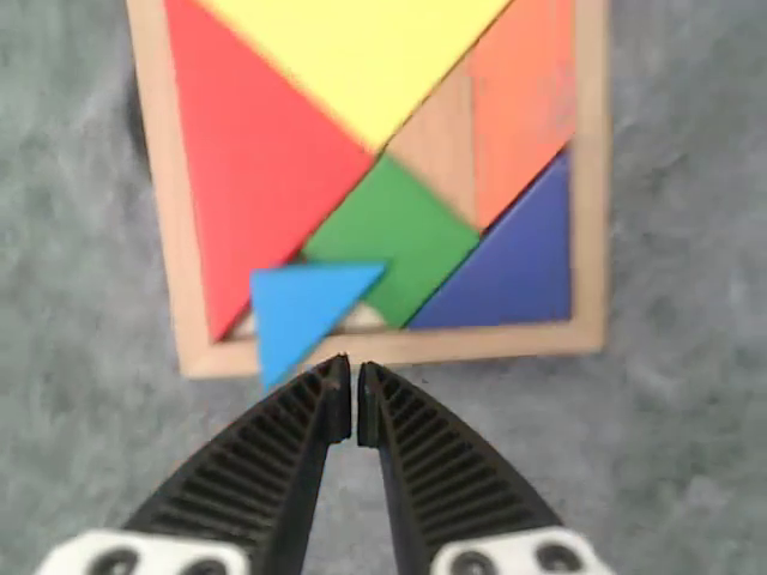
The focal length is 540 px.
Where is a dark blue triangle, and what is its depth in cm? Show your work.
Location: (515, 262)
Opposite edges: (484, 237), (570, 310)
Size in pixels = √((570 − 484)² + (310 − 237)²) = 113 px
True size ≈ 3.4 cm
Depth = focal length × true size ÷ size in pixels = 540 × 3.4 ÷ 113 = 16.2 cm
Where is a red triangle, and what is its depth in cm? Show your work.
Location: (246, 180)
Opposite edges: (189, 170), (362, 146)
Size in pixels = √((362 − 189)² + (170 − 146)²) = 175 px
True size ≈ 4.8 cm
Depth = focal length × true size ÷ size in pixels = 540 × 4.8 ÷ 175 = 14.8 cm
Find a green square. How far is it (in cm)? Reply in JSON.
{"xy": [402, 229], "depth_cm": 15.5}
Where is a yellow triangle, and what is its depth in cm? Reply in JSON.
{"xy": [360, 54], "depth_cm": 14.8}
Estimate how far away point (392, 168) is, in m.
0.15
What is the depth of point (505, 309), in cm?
16.2
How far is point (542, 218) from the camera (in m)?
0.16
